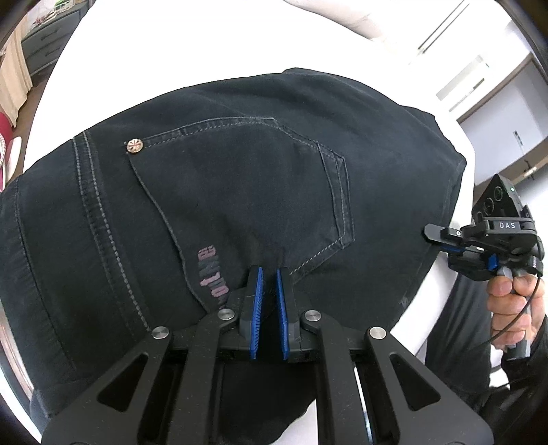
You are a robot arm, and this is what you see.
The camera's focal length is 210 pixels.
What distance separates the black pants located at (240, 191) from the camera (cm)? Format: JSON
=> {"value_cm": 13.1}
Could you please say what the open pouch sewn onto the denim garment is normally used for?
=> Holding small items
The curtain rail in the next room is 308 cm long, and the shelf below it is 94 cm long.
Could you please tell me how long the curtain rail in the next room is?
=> 308 cm
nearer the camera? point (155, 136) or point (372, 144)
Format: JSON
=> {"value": "point (155, 136)"}
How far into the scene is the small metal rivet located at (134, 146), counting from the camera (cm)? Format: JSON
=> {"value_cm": 10.9}
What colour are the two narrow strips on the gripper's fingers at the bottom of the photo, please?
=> The two narrow strips are blue.
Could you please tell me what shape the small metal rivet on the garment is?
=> Round
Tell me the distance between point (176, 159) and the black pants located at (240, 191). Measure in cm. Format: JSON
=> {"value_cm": 4.6}
